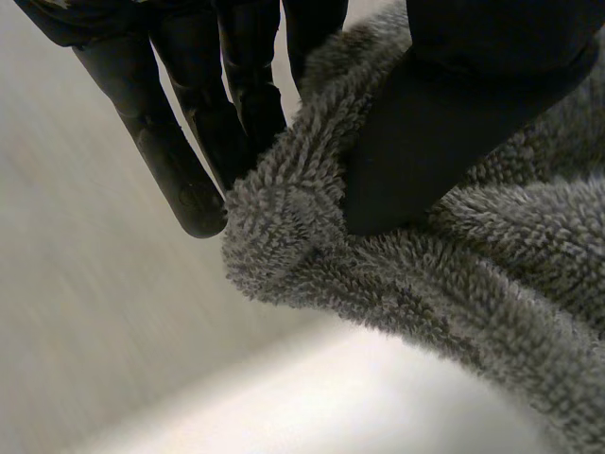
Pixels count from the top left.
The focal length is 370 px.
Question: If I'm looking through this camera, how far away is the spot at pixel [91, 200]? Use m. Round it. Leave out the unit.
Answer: 0.52

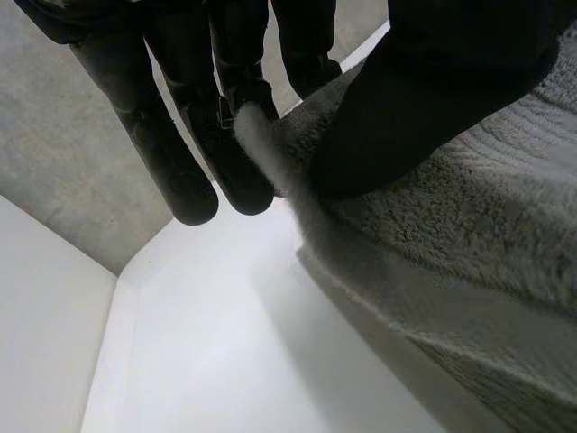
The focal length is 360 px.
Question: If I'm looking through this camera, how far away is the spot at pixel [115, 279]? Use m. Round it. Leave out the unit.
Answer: 0.59

